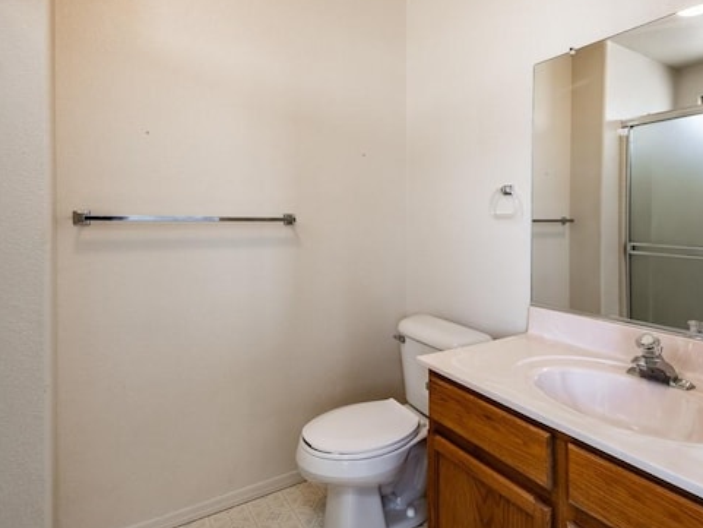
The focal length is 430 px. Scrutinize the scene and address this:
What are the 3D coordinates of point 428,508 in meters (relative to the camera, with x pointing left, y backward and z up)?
(-0.24, -1.31, -0.73)

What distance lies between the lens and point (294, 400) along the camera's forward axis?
199cm

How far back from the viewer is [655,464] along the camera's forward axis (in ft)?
2.31

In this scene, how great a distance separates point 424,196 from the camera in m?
2.07

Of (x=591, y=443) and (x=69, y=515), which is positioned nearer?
(x=591, y=443)

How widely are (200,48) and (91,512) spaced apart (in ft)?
5.82

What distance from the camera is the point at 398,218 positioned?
219 cm

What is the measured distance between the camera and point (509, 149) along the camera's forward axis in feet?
5.21

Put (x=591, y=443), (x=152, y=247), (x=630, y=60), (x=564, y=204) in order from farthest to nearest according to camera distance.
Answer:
(x=152, y=247)
(x=564, y=204)
(x=630, y=60)
(x=591, y=443)

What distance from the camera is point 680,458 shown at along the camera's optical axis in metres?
0.71

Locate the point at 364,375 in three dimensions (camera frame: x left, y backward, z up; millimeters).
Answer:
(-72, -2148, -545)

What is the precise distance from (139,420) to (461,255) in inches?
56.4

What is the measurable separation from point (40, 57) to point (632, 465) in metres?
1.66

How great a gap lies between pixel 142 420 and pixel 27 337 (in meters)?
0.66

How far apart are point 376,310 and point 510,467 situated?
1.19 metres

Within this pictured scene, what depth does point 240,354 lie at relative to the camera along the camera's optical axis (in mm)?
1862

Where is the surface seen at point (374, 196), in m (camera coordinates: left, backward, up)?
(-0.12, -2.12, 0.34)

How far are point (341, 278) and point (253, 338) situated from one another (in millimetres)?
476

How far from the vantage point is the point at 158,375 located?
1734 millimetres

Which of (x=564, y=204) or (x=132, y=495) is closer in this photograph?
(x=564, y=204)

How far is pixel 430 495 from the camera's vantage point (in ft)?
4.25

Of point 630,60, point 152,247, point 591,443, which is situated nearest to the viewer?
point 591,443

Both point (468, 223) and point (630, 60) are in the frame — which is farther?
point (468, 223)
